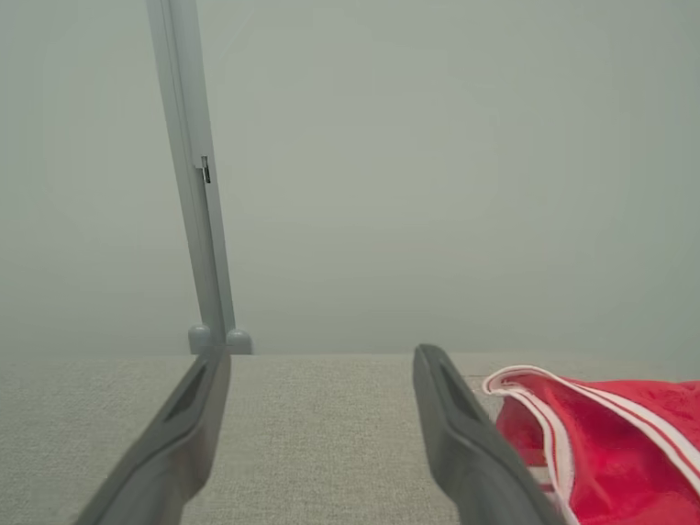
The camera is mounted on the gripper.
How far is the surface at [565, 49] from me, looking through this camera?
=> 59.2cm
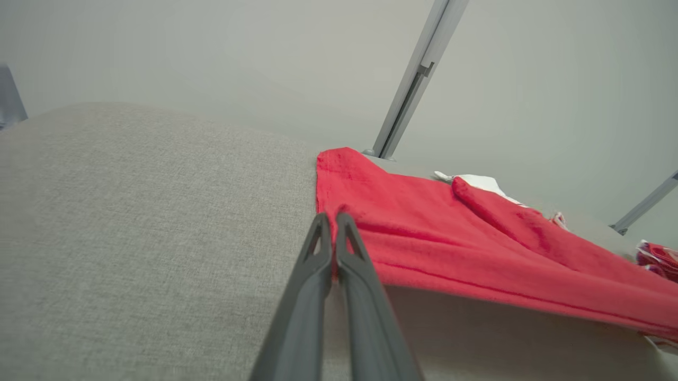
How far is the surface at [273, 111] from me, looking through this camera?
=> 69.8cm
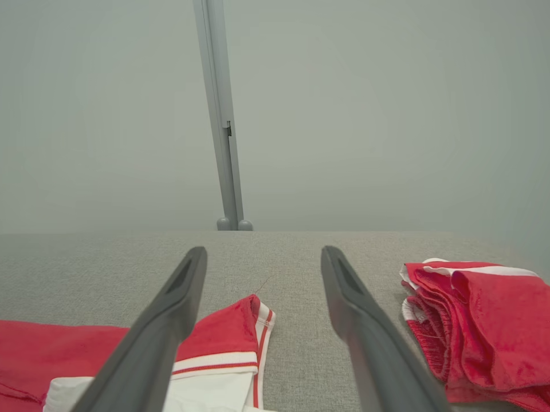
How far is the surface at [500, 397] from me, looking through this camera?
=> 18.5cm
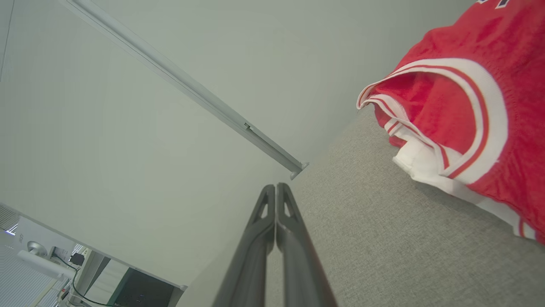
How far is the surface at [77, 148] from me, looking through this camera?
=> 82.3cm
